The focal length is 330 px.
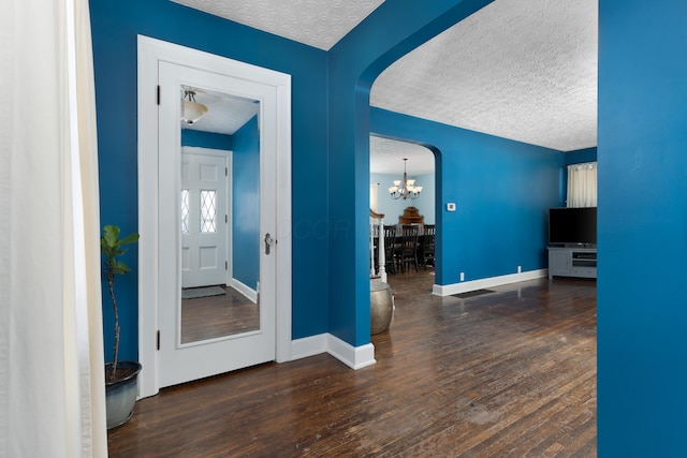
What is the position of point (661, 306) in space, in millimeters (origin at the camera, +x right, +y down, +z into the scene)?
(1012, 246, 1051)

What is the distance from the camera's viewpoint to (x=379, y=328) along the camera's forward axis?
322 centimetres

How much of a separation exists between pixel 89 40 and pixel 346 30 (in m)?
1.83

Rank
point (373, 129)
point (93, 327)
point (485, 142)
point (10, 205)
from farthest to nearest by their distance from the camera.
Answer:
point (485, 142) → point (373, 129) → point (93, 327) → point (10, 205)

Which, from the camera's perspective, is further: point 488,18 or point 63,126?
point 488,18

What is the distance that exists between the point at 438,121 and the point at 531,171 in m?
2.62

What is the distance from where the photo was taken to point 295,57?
266 cm

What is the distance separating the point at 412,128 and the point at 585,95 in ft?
6.61

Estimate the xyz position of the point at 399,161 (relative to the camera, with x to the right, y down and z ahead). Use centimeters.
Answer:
(144, -173, 845)

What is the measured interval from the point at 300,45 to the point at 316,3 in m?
0.51

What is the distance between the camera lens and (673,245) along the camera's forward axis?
1.03 metres

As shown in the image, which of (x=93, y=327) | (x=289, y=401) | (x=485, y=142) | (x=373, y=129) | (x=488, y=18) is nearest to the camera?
(x=93, y=327)

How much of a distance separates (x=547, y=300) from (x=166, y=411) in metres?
4.69

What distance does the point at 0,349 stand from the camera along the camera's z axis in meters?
0.70

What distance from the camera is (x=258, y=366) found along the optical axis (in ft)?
8.21

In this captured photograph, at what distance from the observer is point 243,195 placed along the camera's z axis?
2.51m

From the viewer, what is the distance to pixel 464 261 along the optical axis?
17.0 feet

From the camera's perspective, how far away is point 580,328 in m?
3.37

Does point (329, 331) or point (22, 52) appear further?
point (329, 331)

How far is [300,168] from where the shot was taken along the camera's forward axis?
2693 mm

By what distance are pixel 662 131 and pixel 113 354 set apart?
281 centimetres

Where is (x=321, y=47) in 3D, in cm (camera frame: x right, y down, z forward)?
(-18, -152, 277)

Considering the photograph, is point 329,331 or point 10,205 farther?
point 329,331
